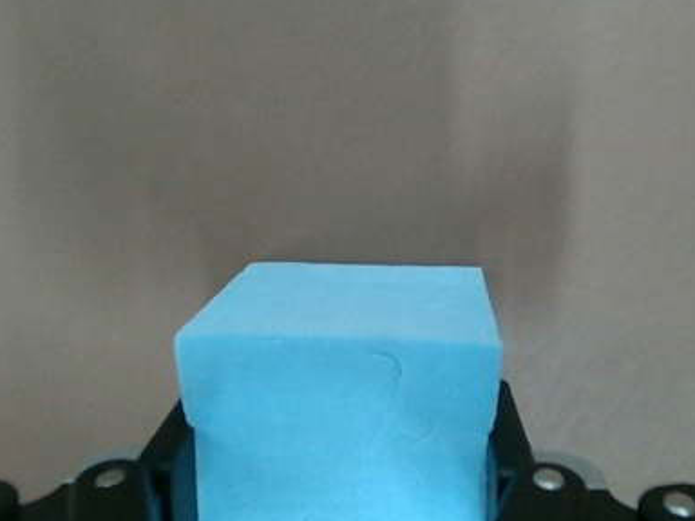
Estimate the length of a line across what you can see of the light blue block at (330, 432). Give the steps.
Actual span ≈ 5.3 cm
Edge pixels: (196, 432), (487, 432)
Span in the image = 487 − 196 = 291 px
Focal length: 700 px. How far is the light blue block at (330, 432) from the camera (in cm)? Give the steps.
Depth = focal length × actual span ÷ span in the image = 700 × 5.3 ÷ 291 = 12.7 cm
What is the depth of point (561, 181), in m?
0.182
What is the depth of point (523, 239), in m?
0.183
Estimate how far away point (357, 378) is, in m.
0.125
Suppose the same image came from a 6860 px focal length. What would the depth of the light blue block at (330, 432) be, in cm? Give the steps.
Depth = focal length × actual span ÷ span in the image = 6860 × 5.3 ÷ 291 = 124.9 cm
